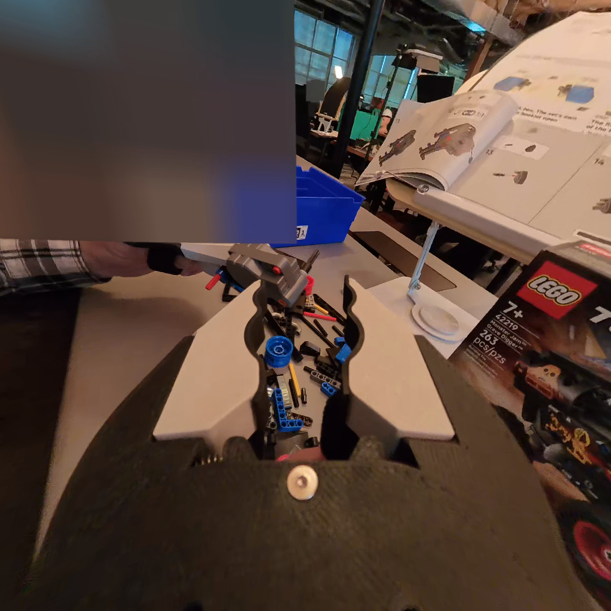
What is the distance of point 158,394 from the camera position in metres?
0.070

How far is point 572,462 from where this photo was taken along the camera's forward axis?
0.591 ft

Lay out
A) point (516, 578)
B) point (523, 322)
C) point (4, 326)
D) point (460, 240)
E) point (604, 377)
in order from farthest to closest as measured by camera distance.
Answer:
point (460, 240), point (4, 326), point (523, 322), point (604, 377), point (516, 578)

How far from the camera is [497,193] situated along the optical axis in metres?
0.286

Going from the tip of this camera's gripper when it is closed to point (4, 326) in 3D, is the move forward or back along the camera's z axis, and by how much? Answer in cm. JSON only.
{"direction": "forward", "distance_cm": 8.5}

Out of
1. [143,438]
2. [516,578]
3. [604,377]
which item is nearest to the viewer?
[516,578]

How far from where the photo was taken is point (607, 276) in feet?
0.498

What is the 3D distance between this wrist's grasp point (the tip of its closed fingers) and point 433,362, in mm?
88

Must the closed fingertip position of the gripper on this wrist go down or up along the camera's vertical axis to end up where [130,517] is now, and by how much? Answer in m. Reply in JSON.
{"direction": "down", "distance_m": 0.052}

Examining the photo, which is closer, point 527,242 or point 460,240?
point 527,242

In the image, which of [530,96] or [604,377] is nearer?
[604,377]

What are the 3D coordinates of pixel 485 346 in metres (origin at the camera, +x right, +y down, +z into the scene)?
(0.151, 0.034, 0.216)

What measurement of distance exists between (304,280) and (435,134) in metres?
0.303

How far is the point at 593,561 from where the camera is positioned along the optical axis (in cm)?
18.1

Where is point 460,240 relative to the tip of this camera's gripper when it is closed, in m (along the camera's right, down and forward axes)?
(1.235, -0.502, 1.884)

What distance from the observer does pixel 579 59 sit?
31.1 cm

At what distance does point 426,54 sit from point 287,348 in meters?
2.456

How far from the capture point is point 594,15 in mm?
377

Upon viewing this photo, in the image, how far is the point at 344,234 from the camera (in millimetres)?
564

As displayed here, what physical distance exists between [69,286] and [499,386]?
42.1 cm

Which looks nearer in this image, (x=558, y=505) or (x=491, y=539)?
(x=491, y=539)

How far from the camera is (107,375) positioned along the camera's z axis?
24.1 cm

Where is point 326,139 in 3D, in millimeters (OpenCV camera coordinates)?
(204, -1573, 2434)

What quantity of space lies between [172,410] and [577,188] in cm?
38.9

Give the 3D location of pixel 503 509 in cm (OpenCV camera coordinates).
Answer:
(3.8, 3.9, 4.9)

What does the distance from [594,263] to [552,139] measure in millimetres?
215

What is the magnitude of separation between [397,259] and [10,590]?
617 millimetres
